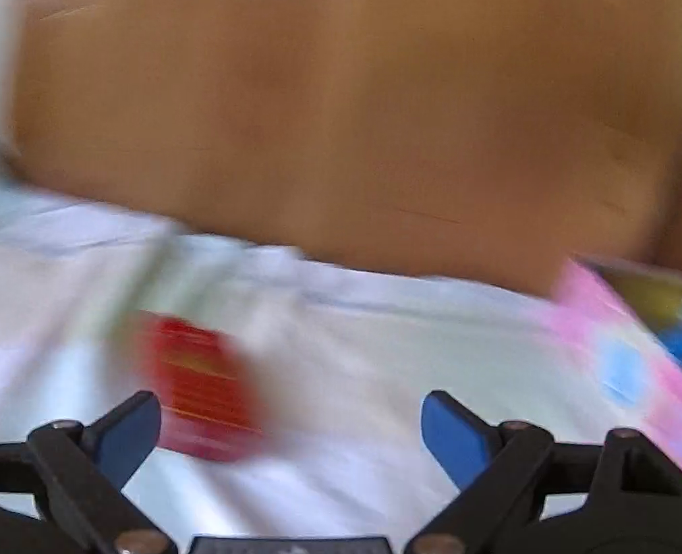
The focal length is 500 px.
Please tell me whether the surface at (x=243, y=320) or the surface at (x=531, y=300) is farther from the camera.
A: the surface at (x=243, y=320)
B: the surface at (x=531, y=300)
Answer:
B
depth of the surface at (x=626, y=210)
A: 221 millimetres
B: 483 millimetres
C: 46 millimetres
D: 101 millimetres
Answer:
B
What is the distance between the surface at (x=197, y=169) and the surface at (x=1, y=12), measured point to point?
A: 133 millimetres
B: 290 millimetres
Answer:
B
Any idea how far the surface at (x=243, y=320) is from the surface at (x=626, y=210)?
A: 1185 millimetres
B: 703 millimetres
C: 248 millimetres
D: 418 millimetres
Answer:
D
